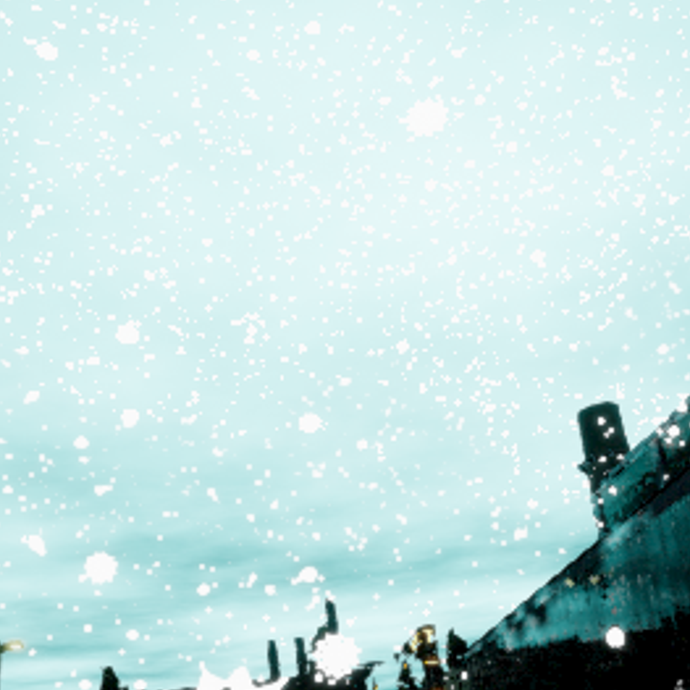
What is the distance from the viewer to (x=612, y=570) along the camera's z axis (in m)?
9.04

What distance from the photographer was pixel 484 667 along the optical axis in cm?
1548

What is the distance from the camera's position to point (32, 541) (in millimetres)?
8489

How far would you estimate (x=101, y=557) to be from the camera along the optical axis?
3902mm
